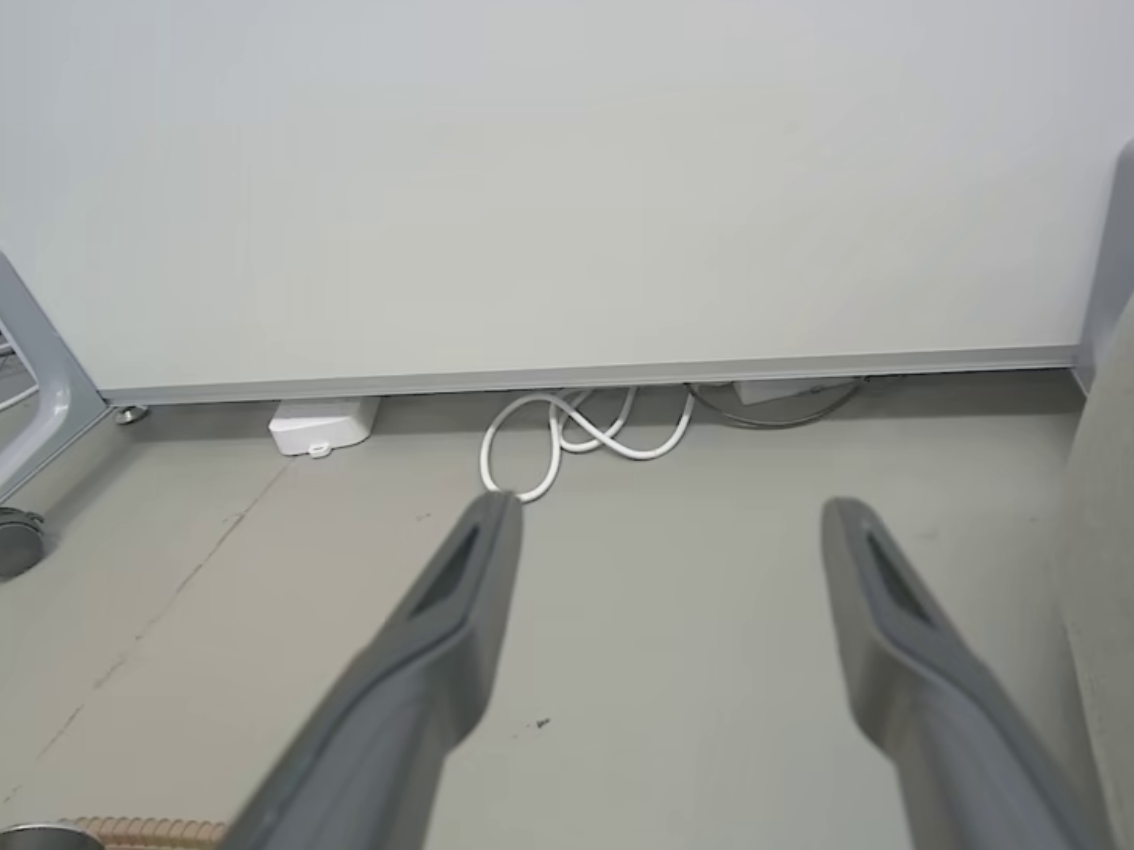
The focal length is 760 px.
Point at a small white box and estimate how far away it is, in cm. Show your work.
Position in the image: (320, 424)
Opposite edges: (270, 430), (372, 425)
Apparent size = √((372 - 270)² + (430 - 425)²) = 102 px
Physical size ≈ 10.0 cm
Depth = focal length × physical size / apparent size = 760 × 10.0 / 102 = 74.5 cm
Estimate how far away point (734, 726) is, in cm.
47.5
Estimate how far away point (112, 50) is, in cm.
53.6
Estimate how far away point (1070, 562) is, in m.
0.34
